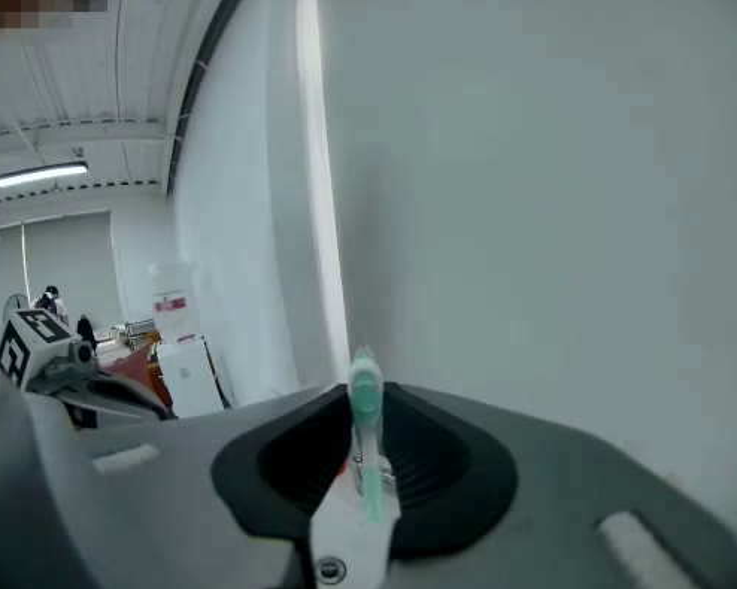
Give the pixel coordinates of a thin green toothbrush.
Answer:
[364, 431]

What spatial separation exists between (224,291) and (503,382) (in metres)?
1.08

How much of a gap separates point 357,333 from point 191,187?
5.690 ft

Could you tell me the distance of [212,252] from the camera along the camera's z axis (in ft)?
3.25

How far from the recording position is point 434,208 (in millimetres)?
406

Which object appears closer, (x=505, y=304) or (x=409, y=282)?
(x=505, y=304)

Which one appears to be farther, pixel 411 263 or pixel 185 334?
pixel 185 334

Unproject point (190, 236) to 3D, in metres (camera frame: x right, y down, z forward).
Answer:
(-1.531, -0.465, 1.585)

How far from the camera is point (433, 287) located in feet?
1.47

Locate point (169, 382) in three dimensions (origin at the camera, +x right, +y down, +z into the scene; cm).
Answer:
(-114.2, 53.8, 102.1)

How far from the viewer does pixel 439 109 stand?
34.1 cm

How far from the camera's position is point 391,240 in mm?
490

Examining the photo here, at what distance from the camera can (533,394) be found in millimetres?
355

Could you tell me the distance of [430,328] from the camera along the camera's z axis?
475 mm

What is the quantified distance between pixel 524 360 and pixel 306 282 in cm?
51.6

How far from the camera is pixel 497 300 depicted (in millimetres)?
370

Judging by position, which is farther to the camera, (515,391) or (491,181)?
(515,391)

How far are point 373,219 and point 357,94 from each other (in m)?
0.34
